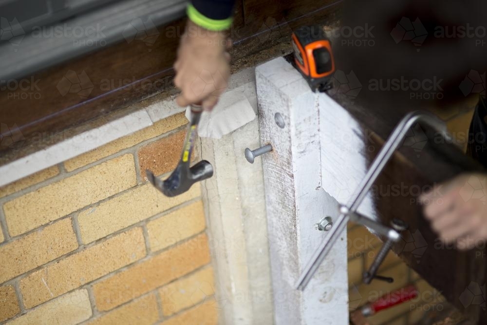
the metal clamp seen at <365, 189> tip-to-tip length = 0.4m
